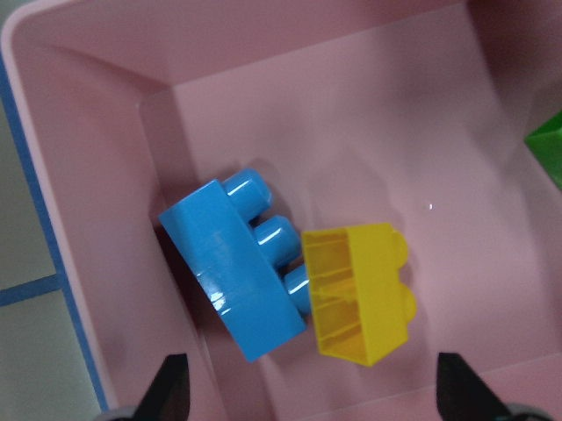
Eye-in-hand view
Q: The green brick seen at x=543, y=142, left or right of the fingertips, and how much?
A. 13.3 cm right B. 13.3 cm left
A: A. 13.3 cm right
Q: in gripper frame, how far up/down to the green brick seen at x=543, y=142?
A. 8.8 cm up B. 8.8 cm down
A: A. 8.8 cm up
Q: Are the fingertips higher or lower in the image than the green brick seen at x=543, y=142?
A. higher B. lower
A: B. lower
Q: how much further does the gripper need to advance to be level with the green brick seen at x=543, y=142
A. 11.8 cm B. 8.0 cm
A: B. 8.0 cm
